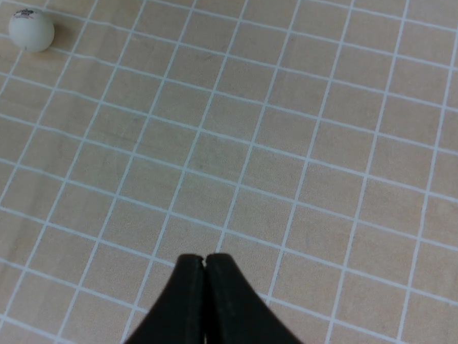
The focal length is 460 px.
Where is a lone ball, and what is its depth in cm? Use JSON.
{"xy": [31, 30], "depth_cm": 42.1}
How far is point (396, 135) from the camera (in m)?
0.390
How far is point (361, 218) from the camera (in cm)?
37.0
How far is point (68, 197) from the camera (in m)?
0.397
